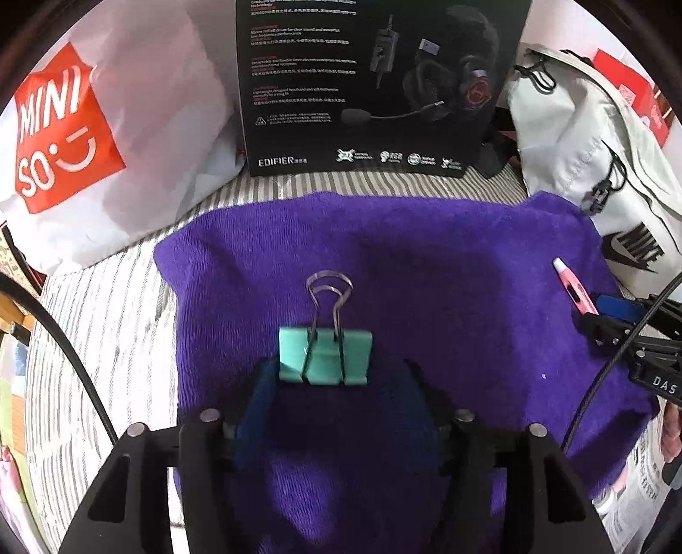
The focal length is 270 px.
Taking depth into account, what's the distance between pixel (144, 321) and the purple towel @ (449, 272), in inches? 7.8
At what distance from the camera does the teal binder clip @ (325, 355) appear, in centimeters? 11.3
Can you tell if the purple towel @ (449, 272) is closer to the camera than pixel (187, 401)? nope
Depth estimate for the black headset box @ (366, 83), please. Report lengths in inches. 6.0
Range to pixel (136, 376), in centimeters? 11.2
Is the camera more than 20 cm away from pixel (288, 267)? nope
